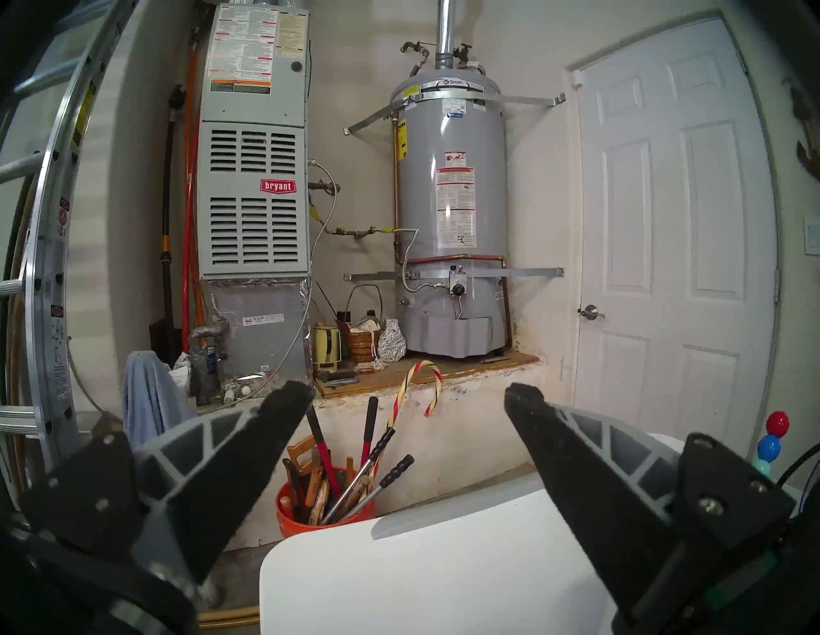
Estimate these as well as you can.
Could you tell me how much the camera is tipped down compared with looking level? ~9 deg
